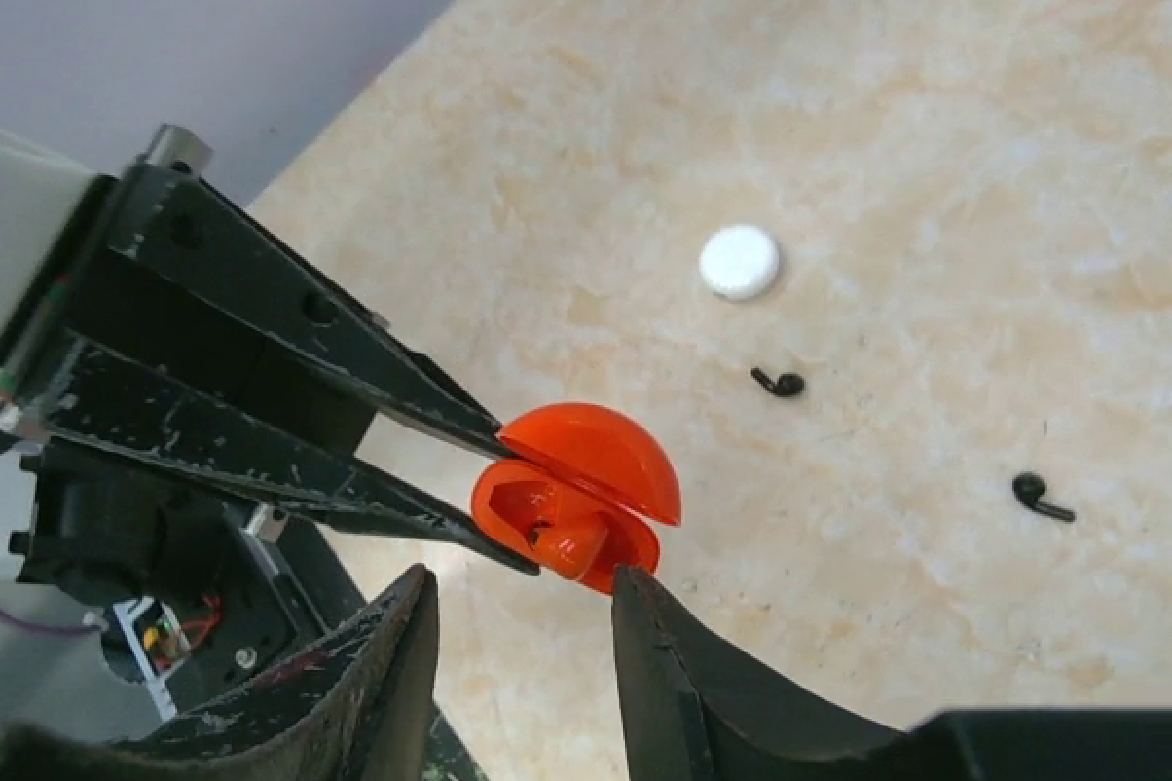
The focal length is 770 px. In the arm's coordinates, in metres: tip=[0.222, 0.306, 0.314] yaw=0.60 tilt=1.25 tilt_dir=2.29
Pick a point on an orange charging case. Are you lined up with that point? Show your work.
Orange charging case: pixel (563, 501)
Spot straight below the gripper: (715, 694)
Offset right in the picture ≈ -0.001 m
Offset up in the picture ≈ 0.022 m
Picture right, in the arm's axes = (cos(yaw), sin(yaw)) = (cos(0.60), sin(0.60)) = (0.825, 0.565)
Picture up, in the arm's axes = (-sin(yaw), cos(yaw)) = (-0.565, 0.825)
Move = offset right * picture right + offset up * picture up = -0.001 * (0.825, 0.565) + 0.022 * (-0.565, 0.825) = (-0.013, 0.018) m
Target = tip + move = (0.222, 0.306) + (-0.013, 0.018) = (0.209, 0.324) m
Length of the move = sqrt((-0.013)^2 + 0.018^2) = 0.022 m
Lined up (within 0.02 m)? 0.022 >= 0.02, so no
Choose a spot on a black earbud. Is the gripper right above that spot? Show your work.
Black earbud: pixel (1026, 485)
Spot straight below the gripper: (715, 694)
Offset right in the picture ≈ 0.168 m
Offset up in the picture ≈ 0.098 m
Picture right, in the arm's axes = (cos(yaw), sin(yaw)) = (cos(0.60), sin(0.60)) = (0.825, 0.565)
Picture up, in the arm's axes = (-sin(yaw), cos(yaw)) = (-0.565, 0.825)
Move = offset right * picture right + offset up * picture up = 0.168 * (0.825, 0.565) + 0.098 * (-0.565, 0.825) = (0.083, 0.176) m
Target = tip + move = (0.222, 0.306) + (0.083, 0.176) = (0.305, 0.482) m
Length of the move = sqrt(0.083^2 + 0.176^2) = 0.195 m
Lined up (within 0.02 m)? 0.195 >= 0.02, so no
